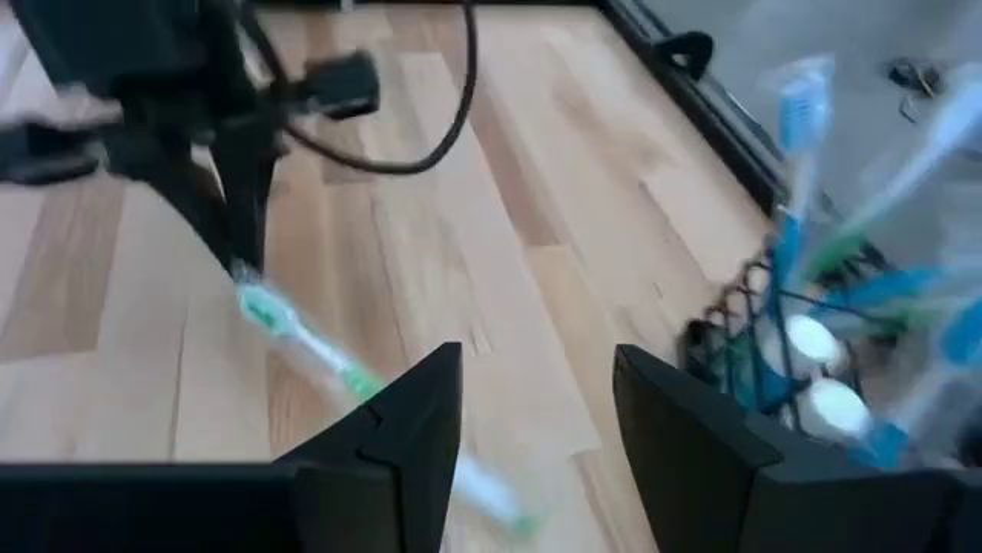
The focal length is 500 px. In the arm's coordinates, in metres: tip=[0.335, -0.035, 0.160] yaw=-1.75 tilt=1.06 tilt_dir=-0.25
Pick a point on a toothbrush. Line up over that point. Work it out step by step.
Toothbrush: pixel (482, 490)
Spot straight below the gripper: (465, 542)
Gap right in the image ≈ 0.008 m
Gap up in the image ≈ 0.024 m
Image right, in the arm's axes = (cos(yaw), sin(yaw)) = (cos(-1.75), sin(-1.75)) = (-0.178, -0.984)
Image up, in the arm's axes = (-sin(yaw), cos(yaw)) = (0.984, -0.178)
Move = gap right * image right + gap up * image up = 0.008 * (-0.178, -0.984) + 0.024 * (0.984, -0.178) = (0.022, -0.012) m
New position = tip + move = (0.335, -0.035) + (0.022, -0.012) = (0.357, -0.047) m
Length of the move = sqrt(0.022^2 + (-0.012)^2) = 0.025 m
Lined up before moving (within 0.02 m)? 0.025 >= 0.02, so no
